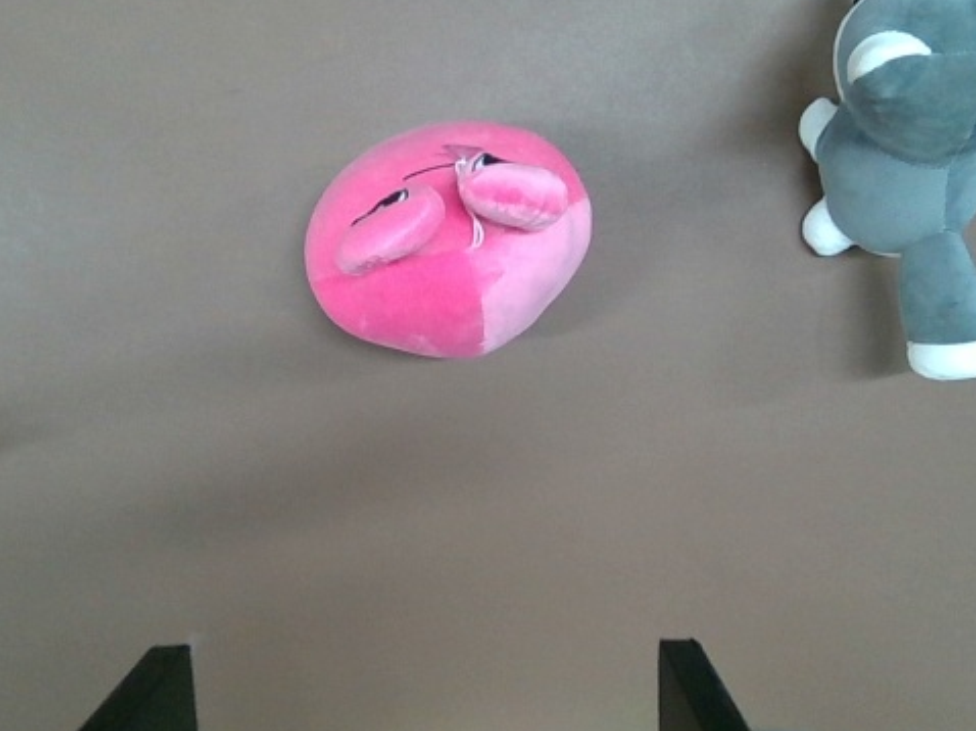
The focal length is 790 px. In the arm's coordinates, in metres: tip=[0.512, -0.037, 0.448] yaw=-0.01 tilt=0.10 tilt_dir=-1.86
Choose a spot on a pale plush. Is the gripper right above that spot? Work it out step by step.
Pale plush: pixel (952, 37)
Spot straight below the gripper: (470, 348)
Gap right in the picture ~ 0.263 m
Gap up in the picture ~ 0.175 m
Picture right, in the arm's axes = (cos(yaw), sin(yaw)) = (cos(-0.01), sin(-0.01)) = (1.000, -0.010)
Picture up, in the arm's axes = (-sin(yaw), cos(yaw)) = (0.010, 1.000)
Move = gap right * picture right + gap up * picture up = 0.263 * (1.000, -0.010) + 0.175 * (0.010, 1.000) = (0.265, 0.172) m
Target = tip + move = (0.512, -0.037) + (0.265, 0.172) = (0.777, 0.135) m
Distance to move = sqrt(0.265**2 + 0.172**2) = 0.316 m
Lined up (within 0.02 m)? 0.316 >= 0.02, so no
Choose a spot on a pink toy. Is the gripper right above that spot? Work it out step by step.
Pink toy: pixel (448, 233)
Spot straight below the gripper: (470, 348)
Gap right in the picture ~ -0.010 m
Gap up in the picture ~ 0.074 m
Picture right, in the arm's axes = (cos(yaw), sin(yaw)) = (cos(-0.01), sin(-0.01)) = (1.000, -0.010)
Picture up, in the arm's axes = (-sin(yaw), cos(yaw)) = (0.010, 1.000)
Move = gap right * picture right + gap up * picture up = -0.010 * (1.000, -0.010) + 0.074 * (0.010, 1.000) = (-0.009, 0.074) m
Target = tip + move = (0.512, -0.037) + (-0.009, 0.074) = (0.503, 0.037) m
Distance to move = sqrt((-0.009)**2 + 0.074**2) = 0.075 m
Lined up (within 0.02 m)? 0.075 >= 0.02, so no
